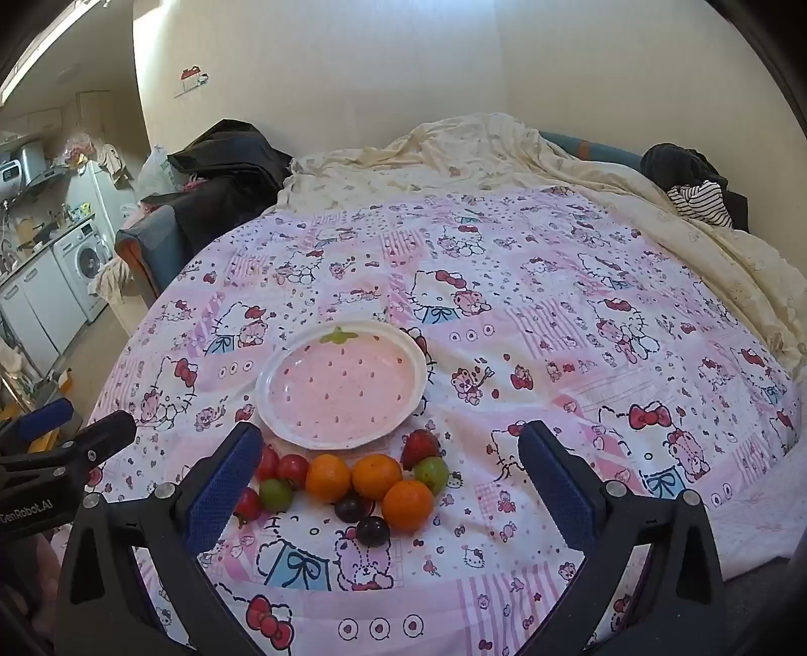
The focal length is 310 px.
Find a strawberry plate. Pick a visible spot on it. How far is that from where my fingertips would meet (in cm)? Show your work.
Where the fingertips would meet: pixel (393, 421), depth ~ 12.9 cm
Strawberry plate: pixel (267, 388), depth ~ 34.2 cm
Ahead = object depth - fingertip depth = 34.2 - 12.9 = 21.3 cm
Right of the fingertips ~ -14.6 cm
Down from the fingertips ~ 2.6 cm
Total distance = sqrt(ahead**2 + right**2 + down**2) = sqrt(21.3**2 + (-14.6)**2 + 2.6**2) = 26.0 cm
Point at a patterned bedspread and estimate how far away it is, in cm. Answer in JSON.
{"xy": [580, 328], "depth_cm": 35.0}
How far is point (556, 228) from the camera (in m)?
0.606
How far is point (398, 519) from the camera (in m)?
0.207
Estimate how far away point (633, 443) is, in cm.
22.0
